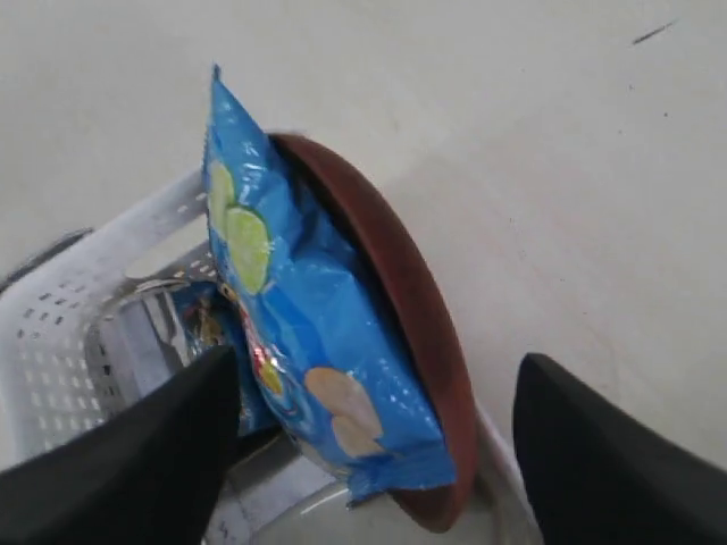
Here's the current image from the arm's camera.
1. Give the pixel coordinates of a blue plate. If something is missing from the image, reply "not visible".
not visible
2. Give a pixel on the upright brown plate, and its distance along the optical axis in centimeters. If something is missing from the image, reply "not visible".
(398, 295), 13.7 centimetres
